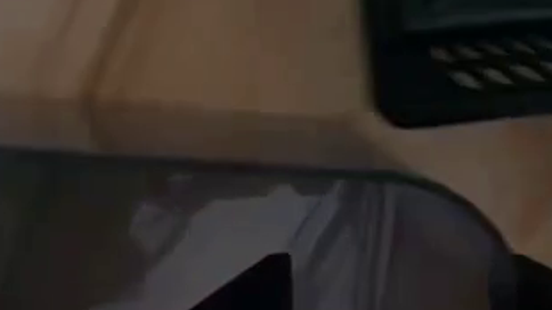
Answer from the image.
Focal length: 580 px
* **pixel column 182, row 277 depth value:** 18cm
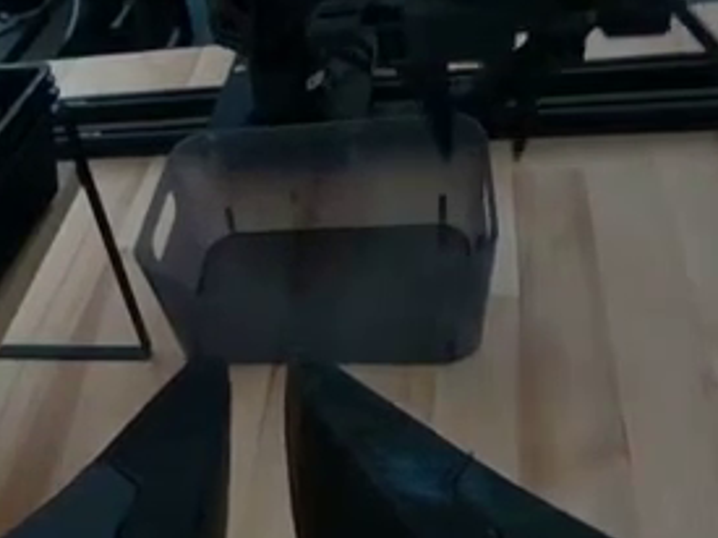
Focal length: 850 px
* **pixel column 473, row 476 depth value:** 8cm
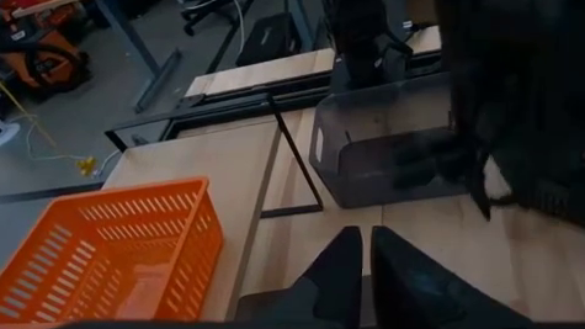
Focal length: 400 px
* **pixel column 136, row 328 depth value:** 3cm
